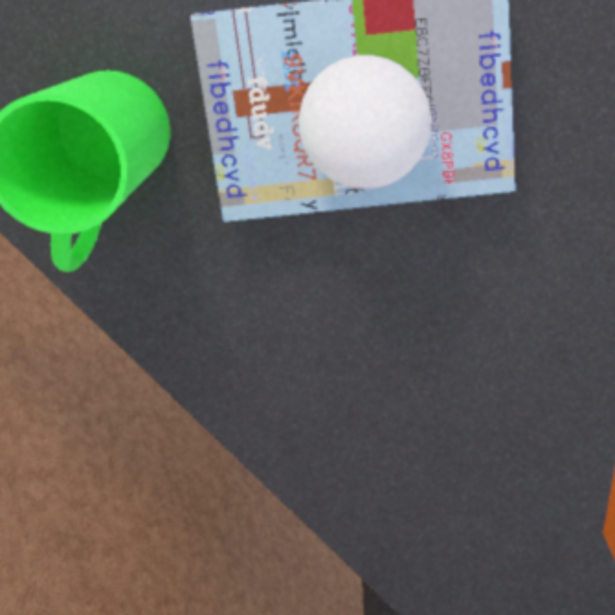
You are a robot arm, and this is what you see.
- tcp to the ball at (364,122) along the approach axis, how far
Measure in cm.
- The ball at (364,122) is 26.8cm ahead.
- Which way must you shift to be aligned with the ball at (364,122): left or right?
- I'm going with right.
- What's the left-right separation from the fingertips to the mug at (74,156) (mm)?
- Probably 162mm left.
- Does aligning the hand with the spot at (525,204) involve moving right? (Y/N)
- Y
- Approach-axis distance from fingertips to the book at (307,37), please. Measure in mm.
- It's 339mm.
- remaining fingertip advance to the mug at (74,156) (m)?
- 0.359m in the pointing direction.
